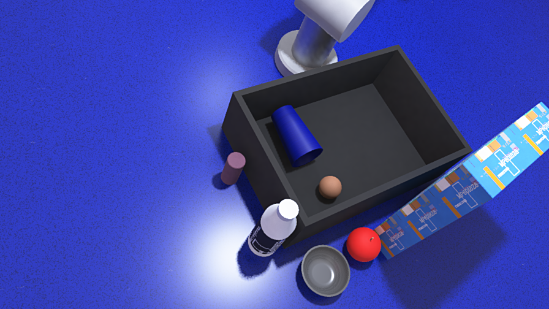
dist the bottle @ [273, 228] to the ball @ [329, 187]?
7.4 in.
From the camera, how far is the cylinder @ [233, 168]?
32.0 in.
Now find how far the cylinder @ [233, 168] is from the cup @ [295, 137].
5.5 in.
